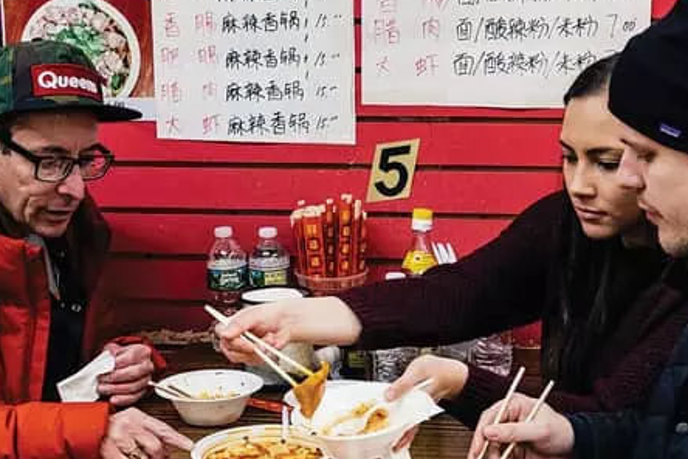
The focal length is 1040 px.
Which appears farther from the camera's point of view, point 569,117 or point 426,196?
point 426,196

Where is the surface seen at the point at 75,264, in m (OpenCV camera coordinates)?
(-0.70, 0.09, 2.73)

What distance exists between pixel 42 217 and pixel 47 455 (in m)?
0.70

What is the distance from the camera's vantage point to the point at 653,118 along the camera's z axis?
141cm

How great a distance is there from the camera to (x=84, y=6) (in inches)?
120

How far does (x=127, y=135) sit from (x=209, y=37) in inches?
15.2

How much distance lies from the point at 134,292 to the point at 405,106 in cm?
101

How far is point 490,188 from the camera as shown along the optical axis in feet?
9.88

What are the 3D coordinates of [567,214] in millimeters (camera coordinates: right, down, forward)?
(510, -34, 2351)

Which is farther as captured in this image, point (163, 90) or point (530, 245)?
point (163, 90)

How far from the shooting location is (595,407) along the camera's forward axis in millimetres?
2037

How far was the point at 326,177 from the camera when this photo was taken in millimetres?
3057

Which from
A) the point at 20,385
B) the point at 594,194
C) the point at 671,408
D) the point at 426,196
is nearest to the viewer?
the point at 671,408

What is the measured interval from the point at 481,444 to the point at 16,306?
3.88 feet

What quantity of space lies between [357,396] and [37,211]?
0.92 meters

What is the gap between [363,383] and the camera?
218 cm

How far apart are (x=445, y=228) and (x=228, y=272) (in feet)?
2.19

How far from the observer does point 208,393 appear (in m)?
2.39

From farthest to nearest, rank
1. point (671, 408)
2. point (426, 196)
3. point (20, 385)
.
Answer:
point (426, 196) > point (20, 385) > point (671, 408)

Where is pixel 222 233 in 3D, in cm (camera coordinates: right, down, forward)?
(-34, 1, 293)

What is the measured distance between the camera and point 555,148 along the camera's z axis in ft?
9.72

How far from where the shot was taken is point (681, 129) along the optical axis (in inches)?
54.5

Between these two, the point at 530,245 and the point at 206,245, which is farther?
the point at 206,245
